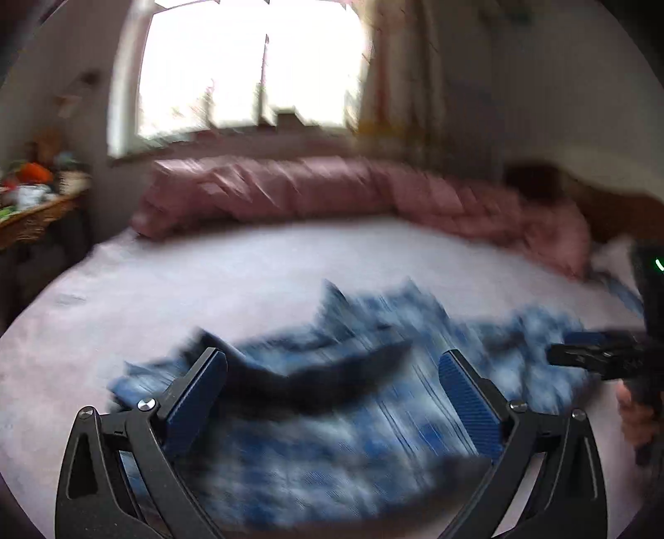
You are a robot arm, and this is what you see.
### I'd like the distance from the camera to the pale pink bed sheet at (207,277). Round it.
Approximately 45 centimetres.

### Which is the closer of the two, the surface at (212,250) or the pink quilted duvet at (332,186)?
The surface at (212,250).

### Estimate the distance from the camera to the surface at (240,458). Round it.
Approximately 14 centimetres.

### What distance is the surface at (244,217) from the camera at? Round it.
Approximately 78 centimetres.

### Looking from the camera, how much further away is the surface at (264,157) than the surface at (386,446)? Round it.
Approximately 87 centimetres.

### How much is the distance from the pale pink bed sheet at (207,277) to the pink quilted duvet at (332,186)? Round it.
Approximately 56 centimetres.

